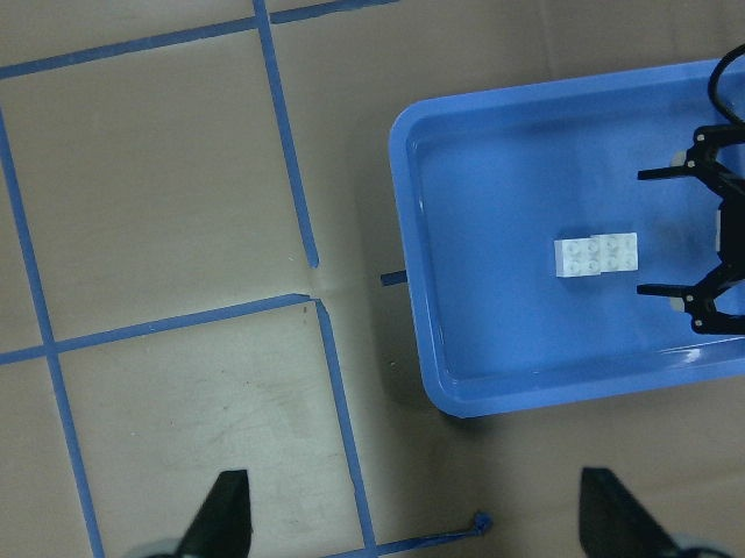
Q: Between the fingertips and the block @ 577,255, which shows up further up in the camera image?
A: In the camera image, the block @ 577,255 appears further up.
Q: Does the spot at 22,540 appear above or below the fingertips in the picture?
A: The spot at 22,540 appears below the fingertips in the picture.
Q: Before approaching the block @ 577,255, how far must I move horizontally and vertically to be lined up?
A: Go 15.7 centimetres right and 4.5 centimetres up.
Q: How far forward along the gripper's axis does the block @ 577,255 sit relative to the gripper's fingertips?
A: 30.7 centimetres or so.
